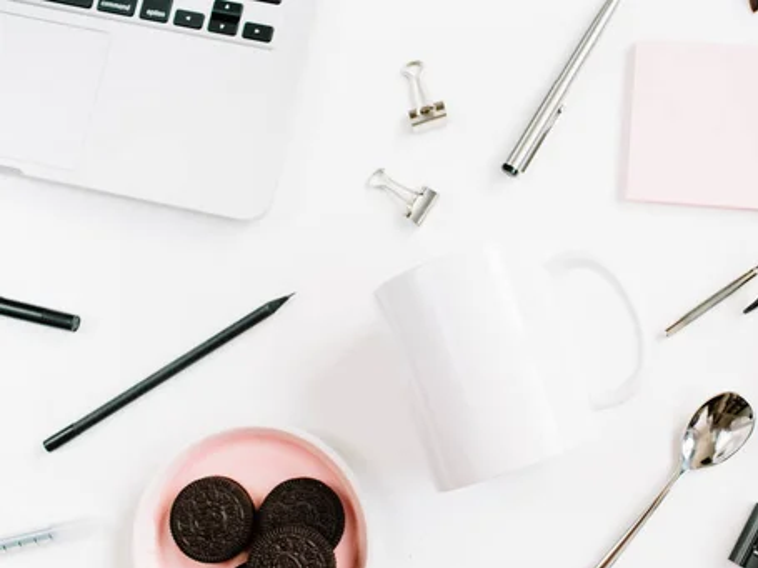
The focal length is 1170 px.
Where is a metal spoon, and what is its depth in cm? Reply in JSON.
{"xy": [695, 455], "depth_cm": 54.3}
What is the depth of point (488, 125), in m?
0.555
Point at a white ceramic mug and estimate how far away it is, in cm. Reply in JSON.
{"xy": [497, 362], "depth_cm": 48.5}
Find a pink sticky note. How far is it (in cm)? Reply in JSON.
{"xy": [713, 125], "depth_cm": 54.6}
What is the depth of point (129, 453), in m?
0.552
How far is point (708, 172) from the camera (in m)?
0.546
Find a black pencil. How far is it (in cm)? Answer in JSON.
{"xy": [164, 375], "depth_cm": 54.7}
